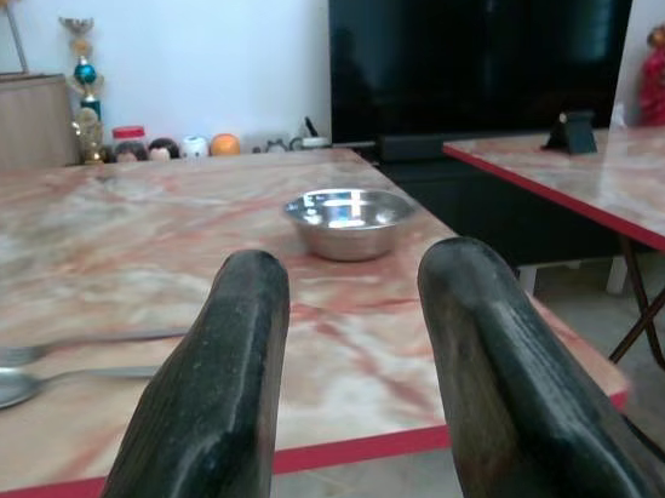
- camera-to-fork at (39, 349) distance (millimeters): 372
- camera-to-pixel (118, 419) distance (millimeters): 301
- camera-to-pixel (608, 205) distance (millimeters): 668
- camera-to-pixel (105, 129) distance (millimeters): 1631
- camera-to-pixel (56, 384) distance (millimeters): 334
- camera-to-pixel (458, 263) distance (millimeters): 91
